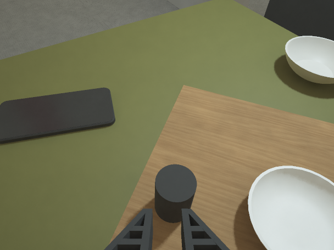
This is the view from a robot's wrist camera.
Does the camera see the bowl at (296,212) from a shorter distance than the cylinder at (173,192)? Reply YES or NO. NO.
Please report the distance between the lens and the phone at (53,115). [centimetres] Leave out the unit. 32.2
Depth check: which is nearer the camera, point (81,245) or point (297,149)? point (81,245)
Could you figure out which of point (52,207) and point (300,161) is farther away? point (300,161)
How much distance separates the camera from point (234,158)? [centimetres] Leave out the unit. 30.2
